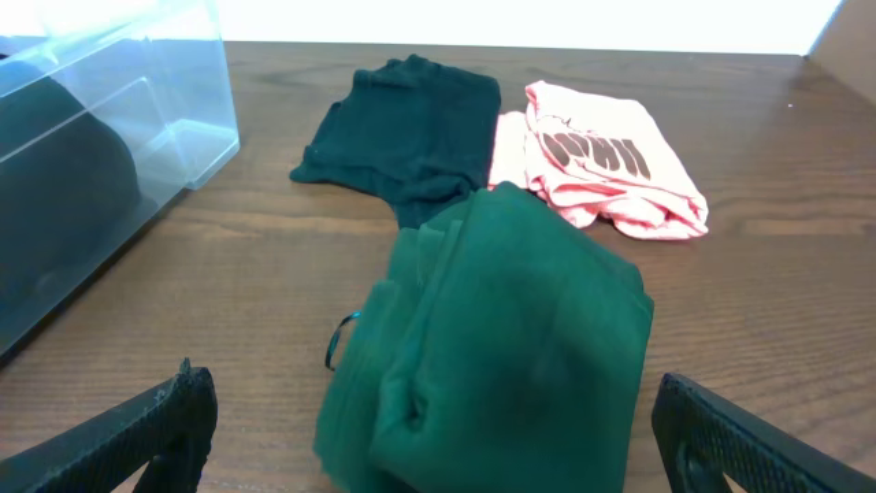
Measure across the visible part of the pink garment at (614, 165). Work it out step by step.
True size ≈ 15.7 cm
Edge pixels: (495, 140), (692, 182)
Apparent size = √((692 - 495)² + (182 - 140)²) = 201 px
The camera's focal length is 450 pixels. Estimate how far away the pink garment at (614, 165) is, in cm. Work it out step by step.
Distance = focal length · true size / apparent size = 450 · 15.7 / 201 = 35.1 cm
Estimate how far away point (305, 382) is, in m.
0.239
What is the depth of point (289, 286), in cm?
28.4
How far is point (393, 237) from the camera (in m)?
0.318
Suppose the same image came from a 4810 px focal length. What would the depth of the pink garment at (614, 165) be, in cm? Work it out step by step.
Distance = focal length · true size / apparent size = 4810 · 15.7 / 201 = 375.7 cm
